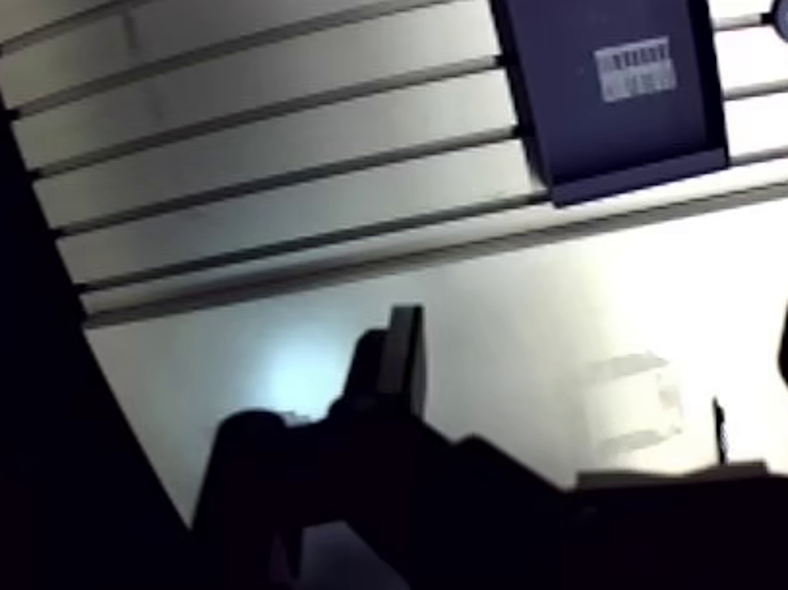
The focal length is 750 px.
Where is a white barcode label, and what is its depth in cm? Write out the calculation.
Position in the image: (636, 66)
Endpoints: (630, 43), (641, 96)
Size in the image = sqrt((641 - 630)^2 + (96 - 43)^2) = 54 px
Real size: about 3.6 cm
Distance from the camera = focal length * real size / size in the image = 750 * 3.6 / 54 = 50.0 cm
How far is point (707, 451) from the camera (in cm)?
60.4
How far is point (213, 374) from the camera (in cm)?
55.2
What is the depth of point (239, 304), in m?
0.527
